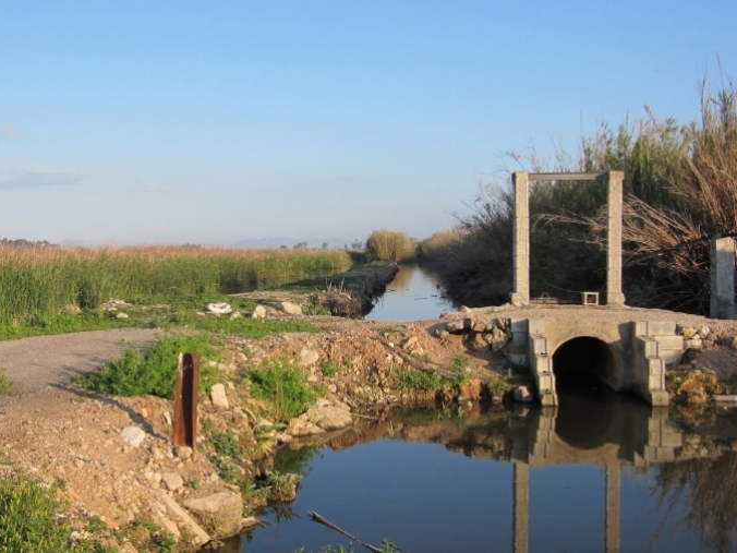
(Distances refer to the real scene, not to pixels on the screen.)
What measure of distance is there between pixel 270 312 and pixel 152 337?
16.4ft

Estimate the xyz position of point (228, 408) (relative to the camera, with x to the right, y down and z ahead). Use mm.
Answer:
(-1848, 1741, 10921)

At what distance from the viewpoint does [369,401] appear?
13.7 m

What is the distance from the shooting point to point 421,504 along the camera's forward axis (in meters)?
9.48

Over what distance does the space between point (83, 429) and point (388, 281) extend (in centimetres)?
3705

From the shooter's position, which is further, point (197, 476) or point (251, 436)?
point (251, 436)

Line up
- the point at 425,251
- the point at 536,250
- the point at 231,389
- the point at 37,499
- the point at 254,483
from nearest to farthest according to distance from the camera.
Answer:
1. the point at 37,499
2. the point at 254,483
3. the point at 231,389
4. the point at 536,250
5. the point at 425,251

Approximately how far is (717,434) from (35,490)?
9.73 meters

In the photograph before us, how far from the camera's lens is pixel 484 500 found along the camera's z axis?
31.7ft

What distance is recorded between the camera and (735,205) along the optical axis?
1853 centimetres

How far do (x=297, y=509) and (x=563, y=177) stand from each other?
10479 millimetres

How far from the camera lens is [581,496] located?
9.79 metres

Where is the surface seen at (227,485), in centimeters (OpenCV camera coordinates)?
(-149, 221, 872)

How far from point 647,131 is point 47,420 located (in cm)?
2102

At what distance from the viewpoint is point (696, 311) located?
19.8 m

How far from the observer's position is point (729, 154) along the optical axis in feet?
62.8

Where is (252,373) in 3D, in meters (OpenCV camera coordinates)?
(-1.72, 1.44, 12.26)

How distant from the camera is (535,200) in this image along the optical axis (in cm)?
2785

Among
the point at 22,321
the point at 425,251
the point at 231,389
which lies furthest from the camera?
the point at 425,251

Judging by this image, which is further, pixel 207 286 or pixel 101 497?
pixel 207 286

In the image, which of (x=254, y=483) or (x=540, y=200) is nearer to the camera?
(x=254, y=483)

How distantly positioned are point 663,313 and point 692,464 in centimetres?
552

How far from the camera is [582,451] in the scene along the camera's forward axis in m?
11.7
